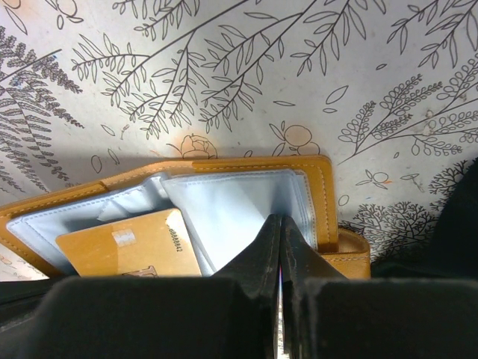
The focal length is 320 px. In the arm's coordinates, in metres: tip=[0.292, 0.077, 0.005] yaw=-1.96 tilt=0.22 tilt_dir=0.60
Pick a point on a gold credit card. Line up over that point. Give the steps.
Gold credit card: pixel (140, 246)
Going straight down, the gripper lands at: (283, 214)
Offset right in the image ≈ -0.066 m
Offset up in the image ≈ -0.013 m
Image right, in the arm's axes = (cos(yaw), sin(yaw)) = (cos(-1.96), sin(-1.96)) = (-0.379, -0.925)
Image up, in the arm's axes = (-sin(yaw), cos(yaw)) = (0.925, -0.379)
Move = offset right · image right + offset up · image up = -0.066 · (-0.379, -0.925) + (-0.013) · (0.925, -0.379) = (0.013, 0.066) m
New position = tip + move = (0.292, 0.077) + (0.013, 0.066) = (0.305, 0.143) m
Distance to move = √(0.013² + 0.066²) = 0.067 m
Already lined up (within 0.02 m)? 0.067 ≥ 0.02, so no
